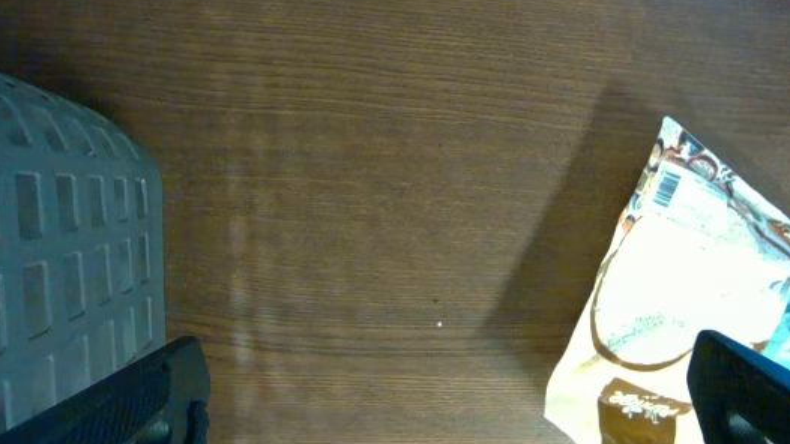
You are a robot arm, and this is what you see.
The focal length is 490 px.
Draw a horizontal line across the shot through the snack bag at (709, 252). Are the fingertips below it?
yes

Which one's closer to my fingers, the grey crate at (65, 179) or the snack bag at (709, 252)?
the grey crate

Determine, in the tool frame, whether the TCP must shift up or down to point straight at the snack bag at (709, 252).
down

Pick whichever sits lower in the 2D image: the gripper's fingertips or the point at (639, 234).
the gripper's fingertips

